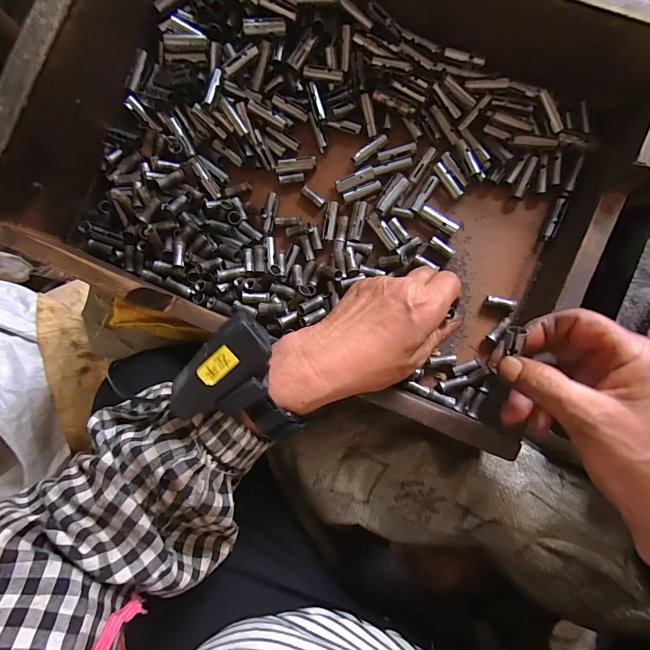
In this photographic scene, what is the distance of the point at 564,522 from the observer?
0.30 meters

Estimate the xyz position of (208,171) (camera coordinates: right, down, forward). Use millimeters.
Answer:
(-112, -148, 348)

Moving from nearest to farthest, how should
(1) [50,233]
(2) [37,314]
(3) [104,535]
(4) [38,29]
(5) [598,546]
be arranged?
(3) [104,535] < (4) [38,29] < (5) [598,546] < (1) [50,233] < (2) [37,314]

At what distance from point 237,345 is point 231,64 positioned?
0.862 feet

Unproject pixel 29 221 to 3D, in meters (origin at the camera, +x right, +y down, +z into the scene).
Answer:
(-0.253, -0.088, 0.309)

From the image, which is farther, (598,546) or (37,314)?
(37,314)

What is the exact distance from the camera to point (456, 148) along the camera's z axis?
0.33 metres

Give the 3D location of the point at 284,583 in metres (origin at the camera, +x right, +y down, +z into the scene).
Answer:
(-0.038, 0.240, 0.335)

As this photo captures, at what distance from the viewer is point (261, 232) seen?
350 millimetres

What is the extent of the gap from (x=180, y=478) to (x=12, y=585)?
95mm

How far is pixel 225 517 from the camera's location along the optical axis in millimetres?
244

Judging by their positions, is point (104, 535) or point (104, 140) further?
point (104, 140)

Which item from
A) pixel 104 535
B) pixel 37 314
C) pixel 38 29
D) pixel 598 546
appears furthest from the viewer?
pixel 37 314

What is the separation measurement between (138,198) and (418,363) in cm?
28.8

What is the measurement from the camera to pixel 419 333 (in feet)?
0.79

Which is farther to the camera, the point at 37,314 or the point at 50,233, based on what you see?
the point at 37,314

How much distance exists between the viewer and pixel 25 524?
20.6 centimetres

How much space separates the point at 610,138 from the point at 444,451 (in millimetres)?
301

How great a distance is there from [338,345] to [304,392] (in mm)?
38

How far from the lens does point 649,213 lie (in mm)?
300

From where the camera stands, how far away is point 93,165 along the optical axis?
344 millimetres

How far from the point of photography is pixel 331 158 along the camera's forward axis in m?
0.35

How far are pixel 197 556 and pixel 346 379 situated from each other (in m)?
0.17
